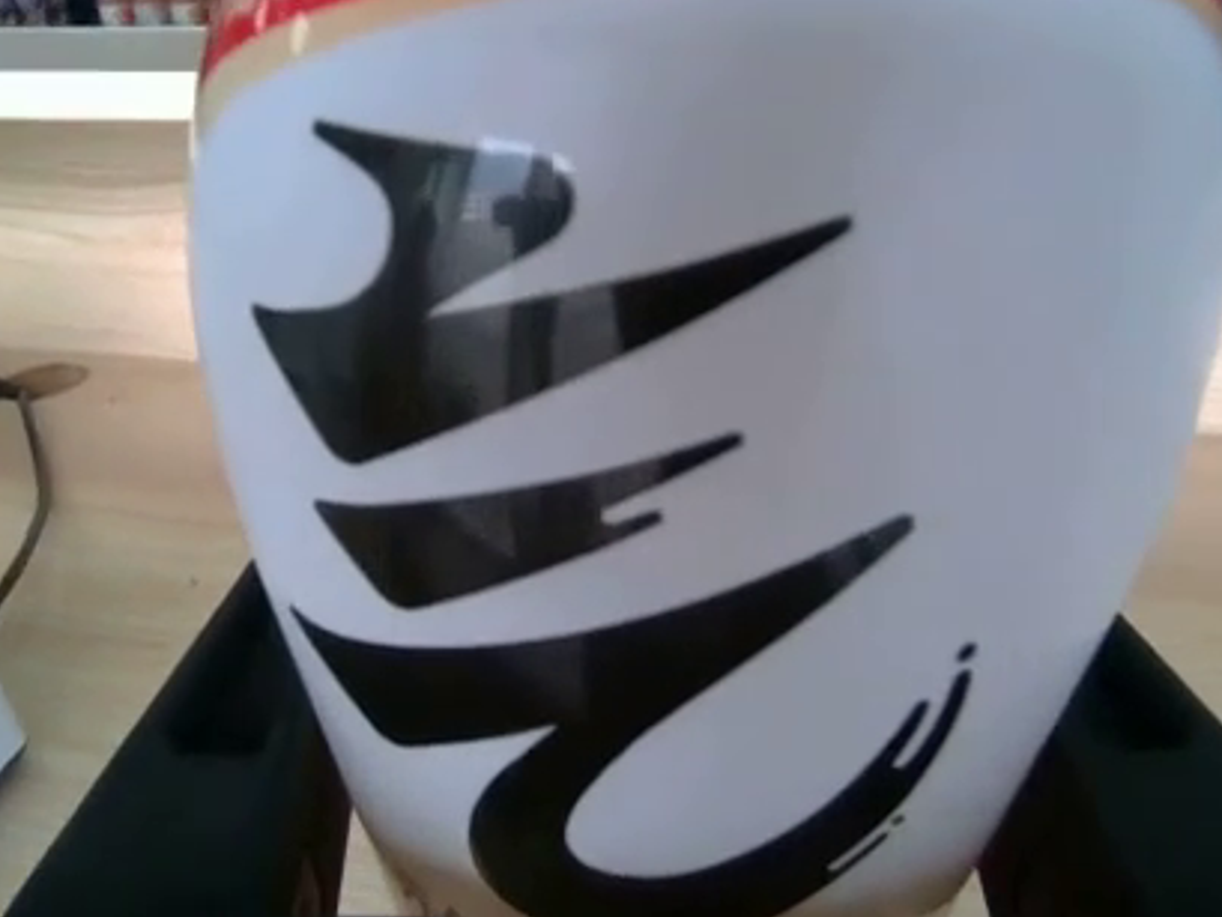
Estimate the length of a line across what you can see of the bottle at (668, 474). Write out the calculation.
Actual size ~ 6.5 cm
Edges: (234, 474), (1175, 474)
Size in the image = 1175 - 234 = 941 px
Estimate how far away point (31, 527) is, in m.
0.419
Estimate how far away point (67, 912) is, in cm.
6.7
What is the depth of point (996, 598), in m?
0.065
